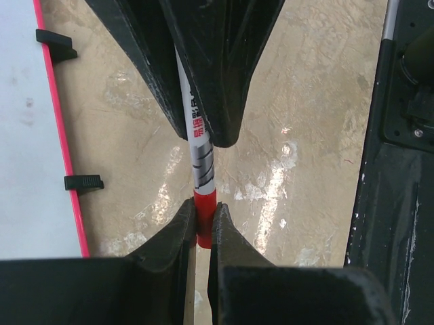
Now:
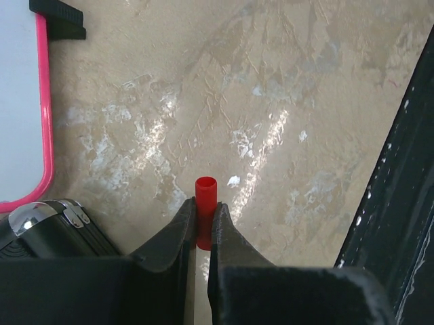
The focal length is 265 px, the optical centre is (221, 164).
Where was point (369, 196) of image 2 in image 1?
[349, 261]
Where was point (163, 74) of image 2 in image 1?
[164, 201]
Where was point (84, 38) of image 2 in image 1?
[102, 187]
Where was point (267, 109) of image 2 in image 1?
[250, 208]
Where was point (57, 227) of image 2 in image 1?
out of view
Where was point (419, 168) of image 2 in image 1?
[386, 228]
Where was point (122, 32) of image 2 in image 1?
[129, 175]
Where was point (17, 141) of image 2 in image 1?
hidden
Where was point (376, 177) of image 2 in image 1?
[351, 244]
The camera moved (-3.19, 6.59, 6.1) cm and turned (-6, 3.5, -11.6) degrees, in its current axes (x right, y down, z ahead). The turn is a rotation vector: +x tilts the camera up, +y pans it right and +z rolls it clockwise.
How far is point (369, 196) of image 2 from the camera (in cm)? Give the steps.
In image 1: (349, 261)
Lens distortion: small
Corrected for the turn = (349, 261) rotated by (6, -3.5, 11.6) degrees = (308, 249)
Shift in x = 308 - 369 = -61 px
Pixels from centre = 308 - 221 = 87 px
Depth = (focal length * move right - pixels from centre * move ahead) / shift = (265 * (-3.19) - 87 * 6.1) / (-61) = (-845.35 - 530.7) / (-61) = -1376.05 / (-61) = 22.6 cm
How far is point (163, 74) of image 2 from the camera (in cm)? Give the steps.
In image 1: (164, 201)
Lens distortion: small
Corrected for the turn = (164, 201) rotated by (6, -3.5, 11.6) degrees = (144, 160)
Shift in y = 160 - 74 = 86 px
Pixels from centre = 160 - 164 = -4 px
Depth = (focal length * move down - pixels from centre * move ahead) / shift = (265 * 6.59 - (-4) * 6.1) / 86 = (1746.35 - (-24.4)) / 86 = 1770.75 / 86 = 20.6 cm
